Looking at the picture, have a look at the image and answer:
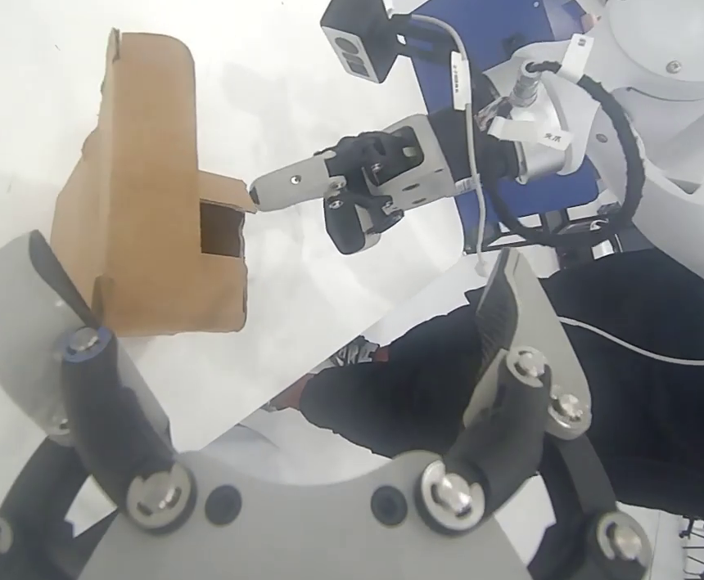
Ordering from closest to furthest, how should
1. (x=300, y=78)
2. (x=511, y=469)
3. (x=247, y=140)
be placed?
(x=511, y=469) → (x=247, y=140) → (x=300, y=78)

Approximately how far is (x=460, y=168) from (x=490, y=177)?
0.020 metres

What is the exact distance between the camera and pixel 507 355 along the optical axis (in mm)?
90

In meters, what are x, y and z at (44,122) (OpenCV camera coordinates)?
(-0.183, -0.098, 0.200)

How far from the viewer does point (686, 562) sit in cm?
504.7

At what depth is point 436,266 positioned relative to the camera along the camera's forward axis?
0.512 metres

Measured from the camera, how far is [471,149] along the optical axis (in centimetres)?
22.2

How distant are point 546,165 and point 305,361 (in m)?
0.230

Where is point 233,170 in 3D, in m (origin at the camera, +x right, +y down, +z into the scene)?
(-0.094, -0.095, 0.297)

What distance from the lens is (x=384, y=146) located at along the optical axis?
21.5cm

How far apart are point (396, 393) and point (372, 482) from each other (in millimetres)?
715

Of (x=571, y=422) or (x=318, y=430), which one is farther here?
(x=318, y=430)

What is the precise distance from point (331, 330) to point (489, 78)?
0.780ft

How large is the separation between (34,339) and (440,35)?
258mm

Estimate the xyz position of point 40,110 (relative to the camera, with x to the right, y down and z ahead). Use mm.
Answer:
(-185, -104, 199)

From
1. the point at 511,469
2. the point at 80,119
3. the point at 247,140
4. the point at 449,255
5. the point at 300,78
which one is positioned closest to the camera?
the point at 511,469

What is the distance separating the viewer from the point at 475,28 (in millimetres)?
580

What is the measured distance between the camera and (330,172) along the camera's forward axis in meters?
0.220

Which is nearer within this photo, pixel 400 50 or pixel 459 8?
pixel 400 50

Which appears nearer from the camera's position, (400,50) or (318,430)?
(400,50)

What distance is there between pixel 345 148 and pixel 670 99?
168mm

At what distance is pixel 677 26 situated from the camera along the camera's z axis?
0.561 ft

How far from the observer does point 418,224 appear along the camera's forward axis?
0.493 m
